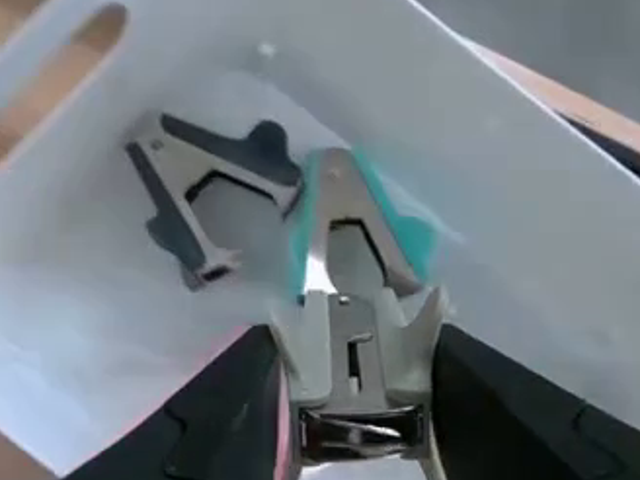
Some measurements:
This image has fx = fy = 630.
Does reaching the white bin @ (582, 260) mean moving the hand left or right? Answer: The white bin @ (582, 260) is positioned to the gripper's right.
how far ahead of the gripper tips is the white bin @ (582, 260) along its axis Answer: Along where the gripper points, the separation between its tips and the white bin @ (582, 260) is 7.1 cm.
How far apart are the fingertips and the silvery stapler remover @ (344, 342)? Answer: The gap from the gripper tips to the silvery stapler remover @ (344, 342) is around 0.6 cm.
